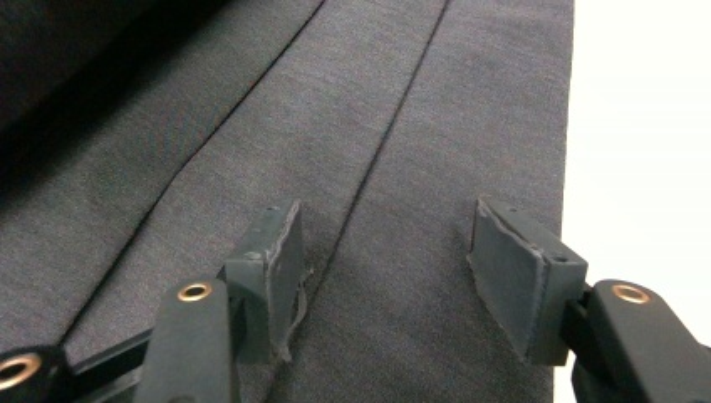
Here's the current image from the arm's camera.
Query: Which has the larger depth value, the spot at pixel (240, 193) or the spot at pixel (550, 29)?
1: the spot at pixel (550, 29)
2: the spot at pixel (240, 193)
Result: 1: the spot at pixel (550, 29)
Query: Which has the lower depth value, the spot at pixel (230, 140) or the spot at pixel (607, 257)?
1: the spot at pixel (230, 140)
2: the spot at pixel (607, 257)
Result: 2: the spot at pixel (607, 257)
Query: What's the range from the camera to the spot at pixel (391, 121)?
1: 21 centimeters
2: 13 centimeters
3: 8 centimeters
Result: 2: 13 centimeters
